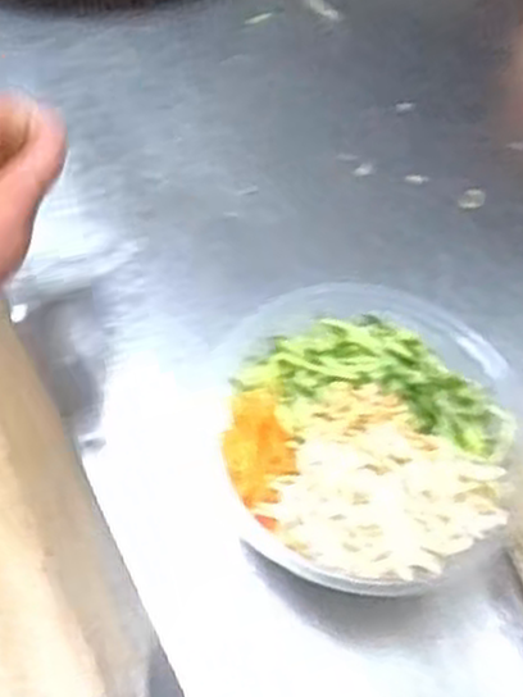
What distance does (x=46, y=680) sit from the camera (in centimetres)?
127.1

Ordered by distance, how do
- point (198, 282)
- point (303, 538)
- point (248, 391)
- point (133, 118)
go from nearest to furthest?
point (303, 538) < point (248, 391) < point (198, 282) < point (133, 118)

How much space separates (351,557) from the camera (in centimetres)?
47.9

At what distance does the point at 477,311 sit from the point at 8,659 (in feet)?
2.901

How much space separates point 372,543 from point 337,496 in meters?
0.027

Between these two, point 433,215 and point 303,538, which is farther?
point 433,215

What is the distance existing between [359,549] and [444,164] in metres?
0.331

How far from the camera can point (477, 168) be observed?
0.713 m

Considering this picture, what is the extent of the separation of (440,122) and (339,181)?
10.3 centimetres

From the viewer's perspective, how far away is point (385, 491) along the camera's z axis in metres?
0.488

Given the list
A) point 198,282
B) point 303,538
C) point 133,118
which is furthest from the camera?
point 133,118

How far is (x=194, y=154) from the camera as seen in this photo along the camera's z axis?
27.58 inches

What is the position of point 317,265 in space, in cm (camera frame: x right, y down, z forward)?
(3.5, -5.3, 65.0)

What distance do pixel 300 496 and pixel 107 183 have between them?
0.943 ft

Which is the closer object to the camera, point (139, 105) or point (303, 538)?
point (303, 538)

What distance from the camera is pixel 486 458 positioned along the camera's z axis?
1.740ft

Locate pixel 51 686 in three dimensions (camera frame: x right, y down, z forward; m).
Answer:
(-0.257, 0.412, 1.270)

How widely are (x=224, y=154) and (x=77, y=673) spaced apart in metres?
0.806

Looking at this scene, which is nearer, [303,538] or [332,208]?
[303,538]

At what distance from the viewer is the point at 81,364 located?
1.967 ft

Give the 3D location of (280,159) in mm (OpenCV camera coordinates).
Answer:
(13, -131, 704)

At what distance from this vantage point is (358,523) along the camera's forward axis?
484mm

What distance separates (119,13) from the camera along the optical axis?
767 millimetres
